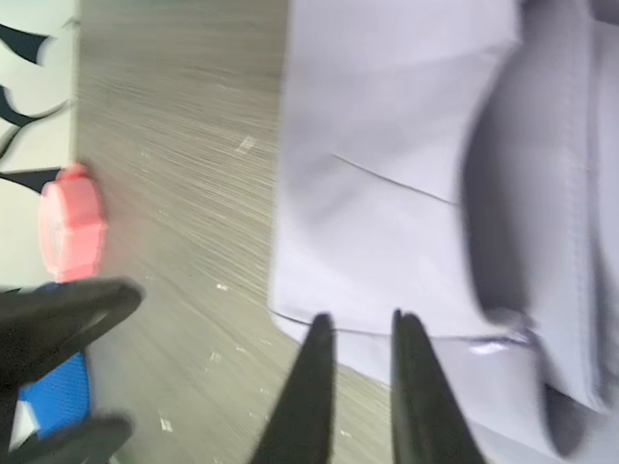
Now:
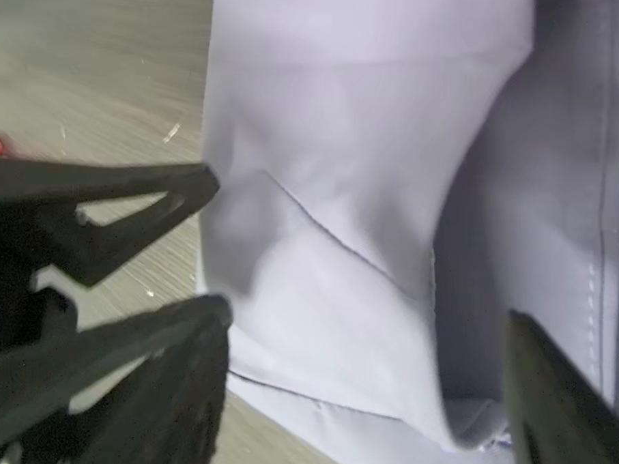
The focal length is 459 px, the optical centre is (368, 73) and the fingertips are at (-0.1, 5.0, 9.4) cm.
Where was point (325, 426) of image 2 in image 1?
[381, 357]
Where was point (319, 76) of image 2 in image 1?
[377, 78]
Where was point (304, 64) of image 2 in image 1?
[366, 70]
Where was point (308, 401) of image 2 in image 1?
[367, 336]
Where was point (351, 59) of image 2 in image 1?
[401, 63]
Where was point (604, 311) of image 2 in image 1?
[583, 228]
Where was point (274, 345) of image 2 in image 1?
[343, 289]
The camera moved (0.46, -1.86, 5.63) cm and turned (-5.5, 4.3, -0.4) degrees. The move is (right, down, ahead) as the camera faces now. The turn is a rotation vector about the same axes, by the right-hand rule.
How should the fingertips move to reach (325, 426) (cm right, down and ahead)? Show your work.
In image 1: (381, 357)
Lens distortion: small
Without the rotation = (381, 357) rotated by (5.5, -4.3, 0.4) degrees = (345, 299)
Parallax in y = 299 - 426 = -127 px
Pixels from centre = 299 - 73 = 226 px
Depth = (focal length × move down - pixels from centre × move ahead) / parallax = (459 × (-1.86) - 226 × 5.63) / (-127) = (-853.74 - 1272.38) / (-127) = -2126.12 / (-127) = 16.7 cm
Right of the camera ≈ -1.6 cm
Down from the camera ≈ 12.1 cm
From the fingertips = (right, down, depth) - fingertips = (-1.6, 12.1, 16.7) - (-0.1, 5.0, 9.4) = (-1.5, 7.1, 7.3) cm
Between the fingers? no
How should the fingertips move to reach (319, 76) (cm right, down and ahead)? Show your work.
In image 1: (377, 78)
Lens distortion: small
Without the rotation = (377, 78) rotated by (5.5, -4.3, 0.4) degrees = (343, 34)
Parallax in y = 34 - 76 = -42 px
Pixels from centre = 34 - 73 = -39 px
Depth = (focal length × move down - pixels from centre × move ahead) / parallax = (459 × (-1.86) - (-39) × 5.63) / (-42) = (-853.74 - (-219.57)) / (-42) = -634.17 / (-42) = 15.1 cm
Right of the camera = (x - centre x) × depth / focal length = (319 - 368) × 15.1 / 459 = -1.6 cm
Down from the camera = (y - centre y) × depth / focal length = (76 - 73) × 15.1 / 459 = 0.1 cm
From the fingertips = (right, down, depth) - fingertips = (-1.6, 0.1, 15.1) - (-0.1, 5.0, 9.4) = (-1.5, -4.9, 5.7) cm
Between the fingers? no
